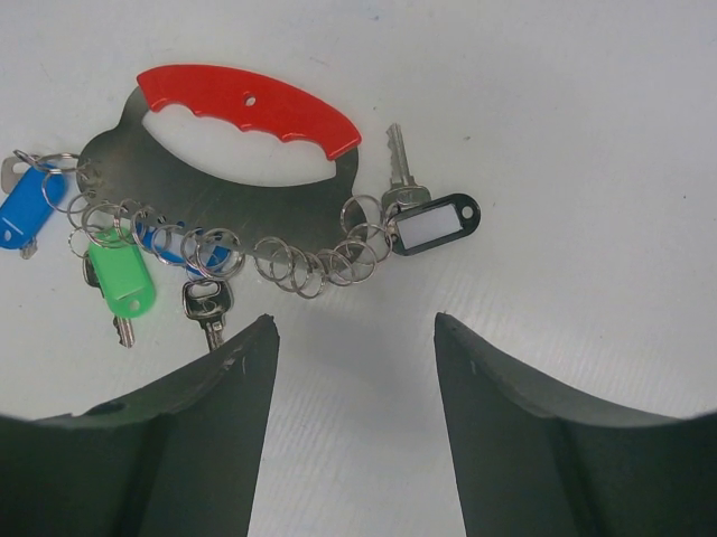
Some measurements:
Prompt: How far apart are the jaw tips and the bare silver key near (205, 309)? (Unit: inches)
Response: About 4.0 inches from the bare silver key near (205, 309).

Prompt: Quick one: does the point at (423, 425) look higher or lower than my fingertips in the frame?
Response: In the frame, the point at (423, 425) appears lower than the fingertips.

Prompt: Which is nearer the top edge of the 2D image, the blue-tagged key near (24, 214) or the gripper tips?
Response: The blue-tagged key near (24, 214) is nearer the top of the 2D image than the gripper tips.

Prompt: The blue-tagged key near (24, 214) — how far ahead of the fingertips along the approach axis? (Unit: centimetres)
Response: The blue-tagged key near (24, 214) is 7.9 centimetres ahead.

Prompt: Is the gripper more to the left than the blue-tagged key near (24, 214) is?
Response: No.

